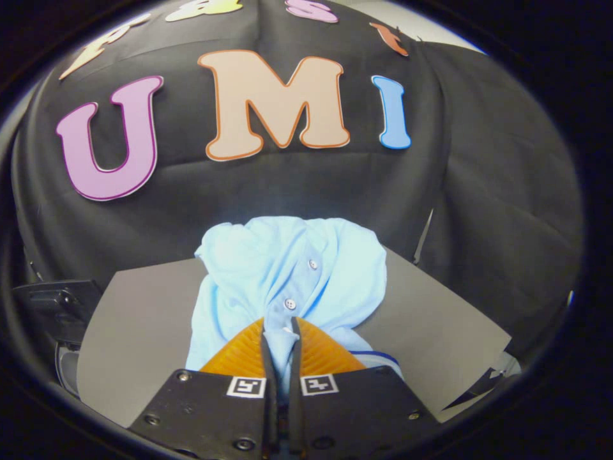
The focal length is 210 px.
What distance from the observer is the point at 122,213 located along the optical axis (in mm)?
329

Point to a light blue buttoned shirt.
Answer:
(288, 274)

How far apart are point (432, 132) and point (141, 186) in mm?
898

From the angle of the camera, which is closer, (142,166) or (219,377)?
(219,377)

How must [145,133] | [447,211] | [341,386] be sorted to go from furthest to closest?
1. [447,211]
2. [145,133]
3. [341,386]

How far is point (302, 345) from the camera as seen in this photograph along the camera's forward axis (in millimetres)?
96

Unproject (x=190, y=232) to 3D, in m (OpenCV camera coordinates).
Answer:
(-0.262, 0.005, 0.423)

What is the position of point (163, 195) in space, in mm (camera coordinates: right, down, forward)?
(-296, -87, 360)

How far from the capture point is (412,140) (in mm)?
563

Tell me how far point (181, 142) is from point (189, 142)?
0.02 meters

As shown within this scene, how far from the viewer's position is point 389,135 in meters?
0.52

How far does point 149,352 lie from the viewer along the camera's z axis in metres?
0.10

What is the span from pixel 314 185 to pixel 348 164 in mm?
116

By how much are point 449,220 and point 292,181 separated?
0.82 meters

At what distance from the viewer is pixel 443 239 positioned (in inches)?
35.14

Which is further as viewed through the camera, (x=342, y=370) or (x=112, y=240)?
(x=112, y=240)

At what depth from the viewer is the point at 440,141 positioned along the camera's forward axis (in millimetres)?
630

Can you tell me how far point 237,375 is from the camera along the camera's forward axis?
64mm

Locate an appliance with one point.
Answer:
(55, 303)
